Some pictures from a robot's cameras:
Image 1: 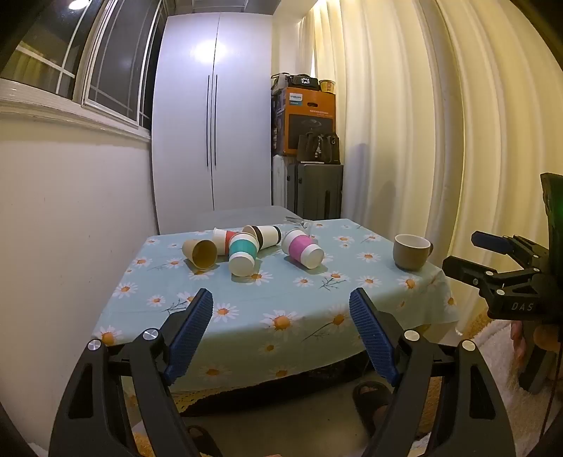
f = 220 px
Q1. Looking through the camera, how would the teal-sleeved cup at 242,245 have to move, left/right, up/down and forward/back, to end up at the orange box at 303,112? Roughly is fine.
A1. right 0.24 meters, up 0.93 meters and forward 0.94 meters

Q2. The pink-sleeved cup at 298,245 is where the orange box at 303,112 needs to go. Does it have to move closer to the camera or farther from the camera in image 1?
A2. closer

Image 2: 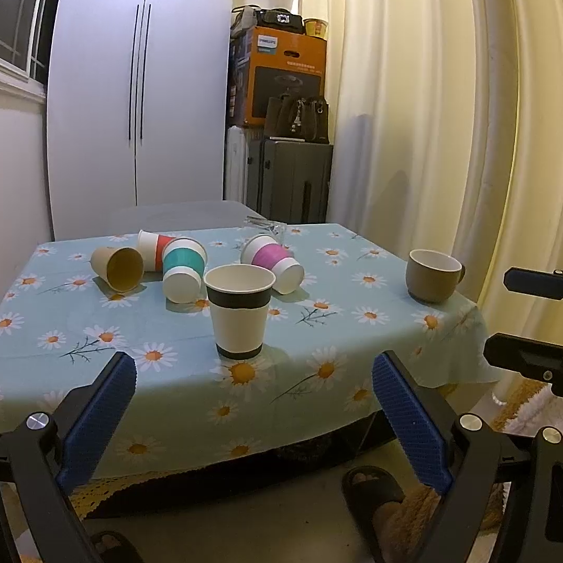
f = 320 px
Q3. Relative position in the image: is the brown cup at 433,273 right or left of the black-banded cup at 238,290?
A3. right

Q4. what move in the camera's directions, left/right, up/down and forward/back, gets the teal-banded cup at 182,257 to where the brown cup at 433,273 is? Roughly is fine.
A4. right 0.39 meters, down 0.02 meters and back 0.00 meters

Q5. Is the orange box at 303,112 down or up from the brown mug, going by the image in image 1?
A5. up

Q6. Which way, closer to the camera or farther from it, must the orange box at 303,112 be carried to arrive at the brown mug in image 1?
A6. closer

